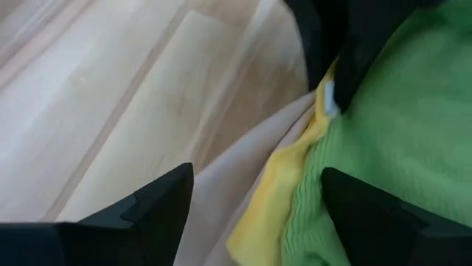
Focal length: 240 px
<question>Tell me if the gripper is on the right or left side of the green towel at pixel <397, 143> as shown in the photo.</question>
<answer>Left.</answer>
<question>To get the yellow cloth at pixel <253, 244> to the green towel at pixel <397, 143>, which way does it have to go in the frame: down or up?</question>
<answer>Up.</answer>
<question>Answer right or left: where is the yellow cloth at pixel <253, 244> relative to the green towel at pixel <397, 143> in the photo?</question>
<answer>Left.</answer>
